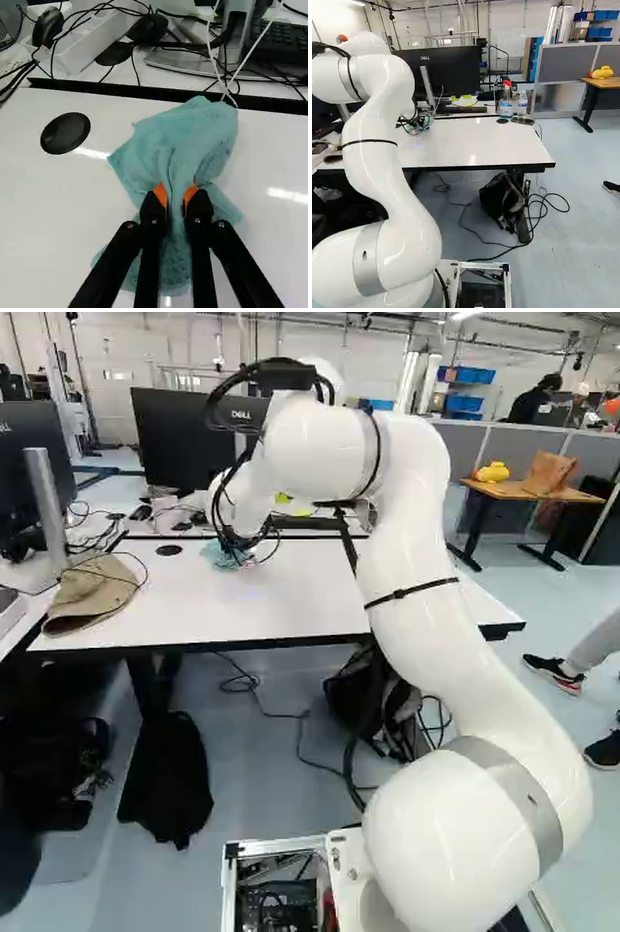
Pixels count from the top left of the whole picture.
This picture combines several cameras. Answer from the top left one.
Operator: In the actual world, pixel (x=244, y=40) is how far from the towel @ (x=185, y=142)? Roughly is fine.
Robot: roughly 0.22 m
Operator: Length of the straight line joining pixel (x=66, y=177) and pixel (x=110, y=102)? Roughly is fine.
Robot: roughly 0.16 m
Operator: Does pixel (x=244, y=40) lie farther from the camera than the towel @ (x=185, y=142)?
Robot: yes
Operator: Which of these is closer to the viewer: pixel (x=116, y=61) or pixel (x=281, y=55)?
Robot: pixel (x=281, y=55)
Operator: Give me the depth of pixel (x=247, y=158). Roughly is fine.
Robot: roughly 0.20 m
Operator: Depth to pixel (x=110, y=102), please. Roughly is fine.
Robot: roughly 0.31 m
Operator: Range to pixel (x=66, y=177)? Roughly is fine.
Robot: roughly 0.25 m
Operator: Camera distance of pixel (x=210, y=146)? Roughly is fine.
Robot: roughly 0.15 m
